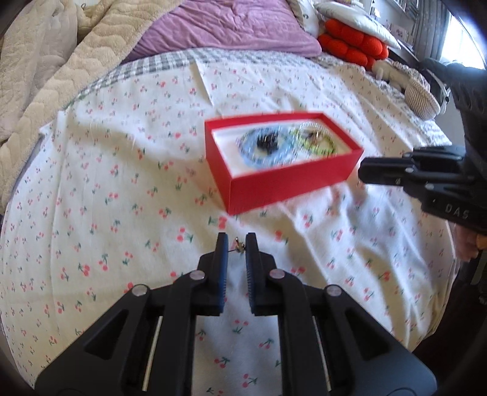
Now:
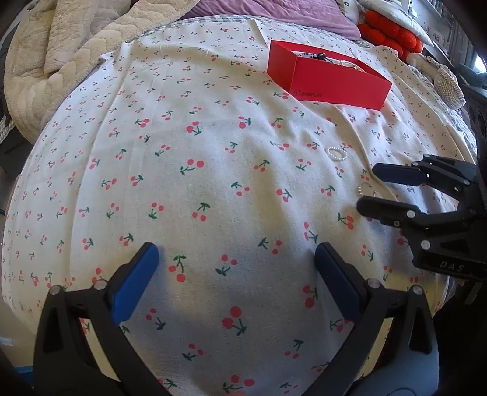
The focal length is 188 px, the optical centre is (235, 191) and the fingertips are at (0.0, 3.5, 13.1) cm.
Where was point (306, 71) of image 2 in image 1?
[245, 187]
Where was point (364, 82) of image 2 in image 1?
[324, 166]
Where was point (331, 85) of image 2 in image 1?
[282, 185]
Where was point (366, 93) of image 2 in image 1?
[328, 173]
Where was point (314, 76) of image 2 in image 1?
[257, 185]
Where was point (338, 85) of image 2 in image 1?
[291, 180]
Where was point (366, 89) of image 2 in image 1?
[328, 170]
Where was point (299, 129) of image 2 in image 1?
[239, 271]
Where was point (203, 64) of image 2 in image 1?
[130, 162]
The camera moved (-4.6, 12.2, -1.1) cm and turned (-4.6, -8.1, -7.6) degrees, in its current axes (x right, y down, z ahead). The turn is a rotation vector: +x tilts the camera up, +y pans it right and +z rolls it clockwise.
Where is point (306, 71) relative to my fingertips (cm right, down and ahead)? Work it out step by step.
Match in image 1: (245, 187)
Lens distortion: too large to triangulate
Depth by eye ~ 16.8 cm
Right of the camera ~ 8.0 cm
Down from the camera ~ -13.5 cm
From the fingertips = (right, down, depth) - fingertips = (8.0, -13.5, 16.8) - (0.0, 3.5, 13.1) = (8.0, -17.0, 3.7) cm
Is that point where the fingertips would close? no
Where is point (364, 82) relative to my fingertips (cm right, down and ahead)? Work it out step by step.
Match in image 1: (324, 166)
Lens distortion: too large to triangulate
Depth by eye ~ 17.5 cm
Right of the camera ~ 17.4 cm
Down from the camera ~ -14.8 cm
From the fingertips = (right, down, depth) - fingertips = (17.4, -14.8, 17.5) - (0.0, 3.5, 13.1) = (17.4, -18.3, 4.4) cm
Is that point where the fingertips would close? no
